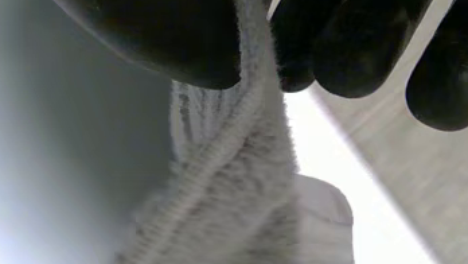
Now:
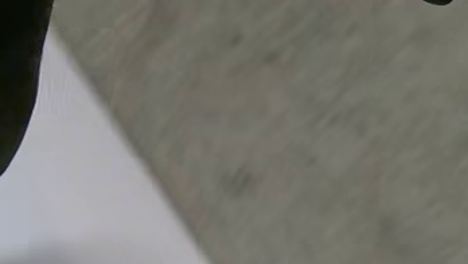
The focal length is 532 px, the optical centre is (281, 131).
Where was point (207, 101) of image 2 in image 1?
[462, 169]
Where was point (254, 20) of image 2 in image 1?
out of view
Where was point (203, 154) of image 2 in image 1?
[460, 214]
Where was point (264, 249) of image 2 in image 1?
out of view
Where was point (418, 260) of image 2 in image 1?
out of view
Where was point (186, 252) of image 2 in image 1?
out of view
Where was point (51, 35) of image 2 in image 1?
[328, 117]
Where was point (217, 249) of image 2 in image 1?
out of view
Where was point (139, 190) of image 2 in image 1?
[408, 245]
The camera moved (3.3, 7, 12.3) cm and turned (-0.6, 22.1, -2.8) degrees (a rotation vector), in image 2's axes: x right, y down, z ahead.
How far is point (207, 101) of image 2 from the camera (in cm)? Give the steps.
Match in image 1: (462, 169)
Lens distortion: small
Corrected for the turn = (462, 169) rotated by (0.6, -22.1, 2.8) degrees = (248, 165)
Disparity in y = 165 - 101 = 64 px
Pixels from centre = 165 - 131 = 34 px
Depth = (focal length * move down - pixels from centre * move ahead) / disparity = (532 * 7 - 34 * 12.3) / 64 = (3724 - 418.2) / 64 = 3305.8 / 64 = 51.7 cm
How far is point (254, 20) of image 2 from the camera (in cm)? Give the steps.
Match in image 1: out of view, so can't triangulate
Estimated depth ≈ 50.6 cm
